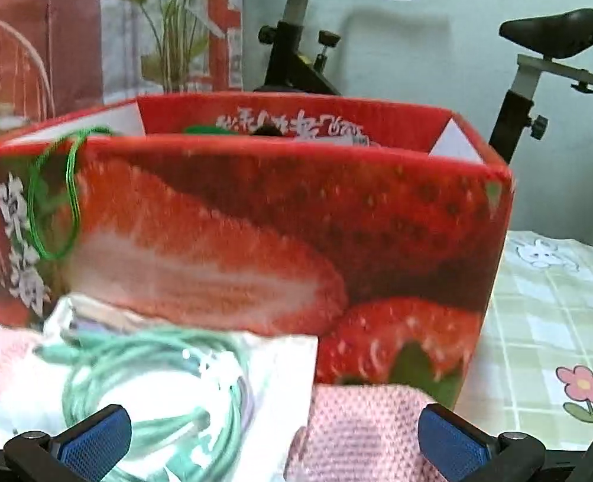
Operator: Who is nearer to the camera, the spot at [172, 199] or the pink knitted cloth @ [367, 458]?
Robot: pink knitted cloth @ [367, 458]
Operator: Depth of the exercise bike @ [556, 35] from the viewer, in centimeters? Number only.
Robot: 68.3
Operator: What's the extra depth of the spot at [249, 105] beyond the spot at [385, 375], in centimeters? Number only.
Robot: 19.6
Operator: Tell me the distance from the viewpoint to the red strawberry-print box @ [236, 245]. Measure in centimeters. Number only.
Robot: 18.5
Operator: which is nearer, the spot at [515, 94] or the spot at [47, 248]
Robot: spot at [47, 248]
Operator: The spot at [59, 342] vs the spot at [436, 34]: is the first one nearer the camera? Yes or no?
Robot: Yes.
